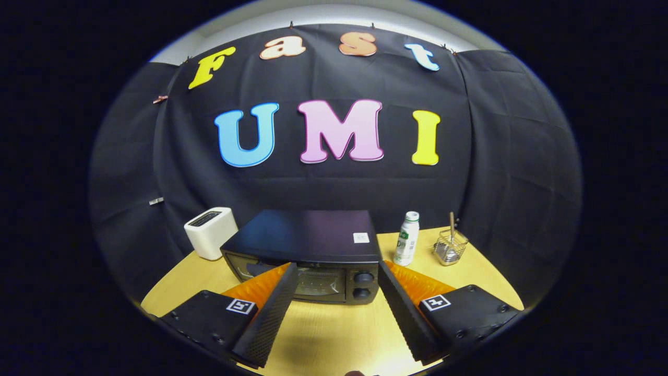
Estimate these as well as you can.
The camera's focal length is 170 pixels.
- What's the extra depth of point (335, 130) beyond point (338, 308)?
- 38.9 centimetres.
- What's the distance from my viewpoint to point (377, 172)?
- 78.2 centimetres.
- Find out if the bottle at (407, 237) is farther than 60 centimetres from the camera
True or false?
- False.
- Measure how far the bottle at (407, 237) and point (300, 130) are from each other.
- 63.5 centimetres.
